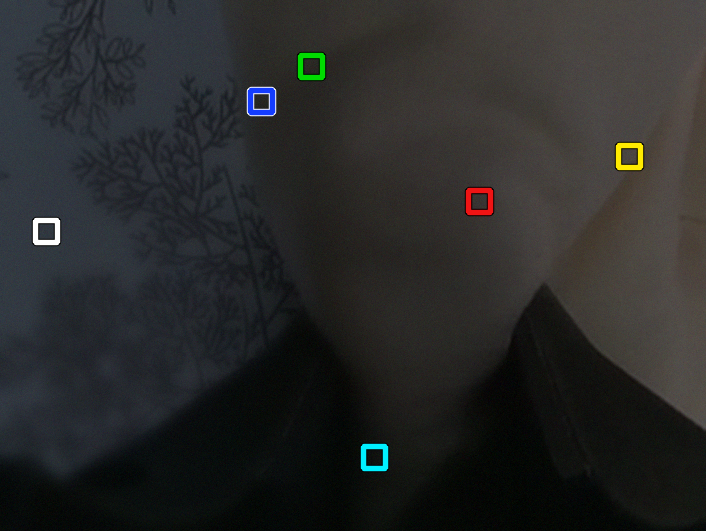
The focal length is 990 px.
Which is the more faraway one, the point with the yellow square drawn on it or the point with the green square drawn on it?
Depth comparison of the point with the yellow square drawn on it and the point with the green square drawn on it: the farther is the point with the yellow square drawn on it.
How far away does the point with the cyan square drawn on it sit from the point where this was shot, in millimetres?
The distance between the camera and the point with the cyan square drawn on it comes out to 115 millimeters.
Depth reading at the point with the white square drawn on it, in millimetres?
The estimated depth of the point with the white square drawn on it from the camera is 156 millimeters.
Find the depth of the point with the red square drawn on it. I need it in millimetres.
The picture puts the point with the red square drawn on it at a depth of 112 millimeters.
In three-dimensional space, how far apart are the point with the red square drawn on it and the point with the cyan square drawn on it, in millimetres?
As the crow flies, the point with the red square drawn on it to the point with the cyan square drawn on it is 31 millimeters.
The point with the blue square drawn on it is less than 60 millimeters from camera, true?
No
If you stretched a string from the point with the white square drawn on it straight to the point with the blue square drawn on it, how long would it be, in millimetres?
As the crow flies, the point with the white square drawn on it to the point with the blue square drawn on it is 56 millimeters.
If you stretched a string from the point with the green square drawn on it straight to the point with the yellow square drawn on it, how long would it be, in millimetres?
The segment joining the point with the green square drawn on it and the point with the yellow square drawn on it has a length of 49 millimeters.
